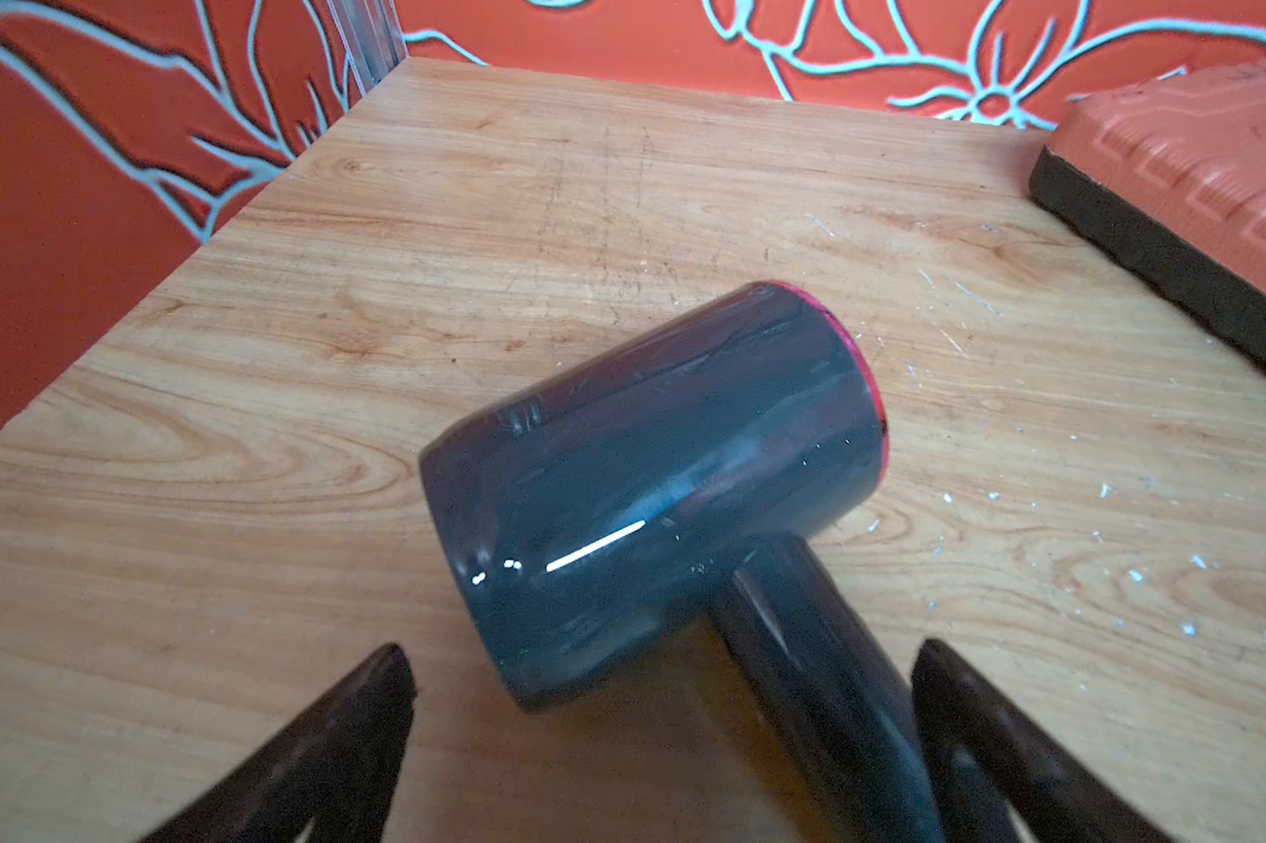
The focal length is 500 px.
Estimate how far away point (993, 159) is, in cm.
34.0
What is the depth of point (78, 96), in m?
0.23
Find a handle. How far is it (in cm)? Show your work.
Pixel: (829, 687)
Edges: (778, 732), (892, 665)
Size in the image = sqrt((892 - 778)^2 + (732 - 665)^2) = 132 px
Actual size: about 2.8 cm
Distance from the camera = focal length * actual size / size in the image = 500 * 2.8 / 132 = 10.6 cm
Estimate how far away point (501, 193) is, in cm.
29.6
